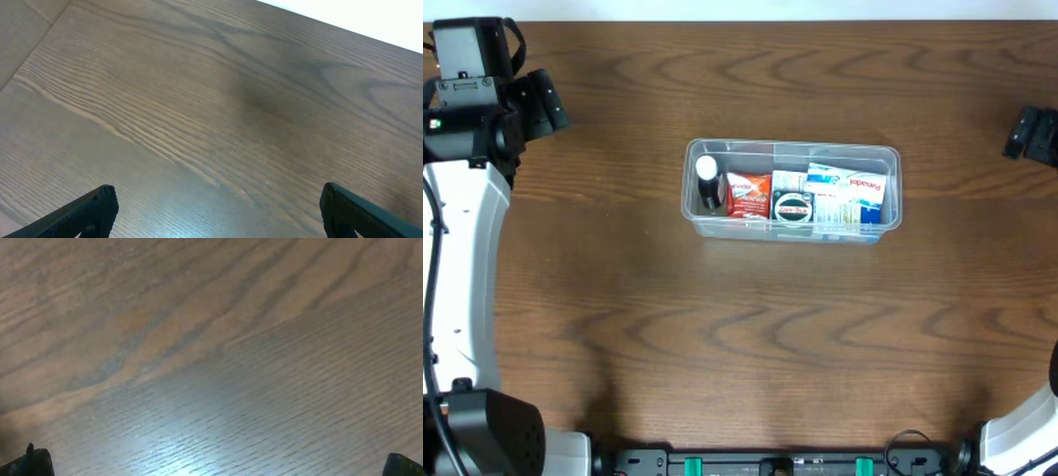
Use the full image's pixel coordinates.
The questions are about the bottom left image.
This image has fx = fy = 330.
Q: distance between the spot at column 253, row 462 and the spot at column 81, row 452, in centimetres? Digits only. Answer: 13.6
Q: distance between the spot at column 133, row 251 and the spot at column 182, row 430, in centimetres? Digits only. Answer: 13.9
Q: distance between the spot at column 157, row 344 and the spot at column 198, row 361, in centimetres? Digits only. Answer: 3.3
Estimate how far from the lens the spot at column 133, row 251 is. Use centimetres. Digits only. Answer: 24.2
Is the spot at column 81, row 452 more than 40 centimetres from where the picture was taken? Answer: No
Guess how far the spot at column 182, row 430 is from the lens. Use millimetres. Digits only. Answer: 258
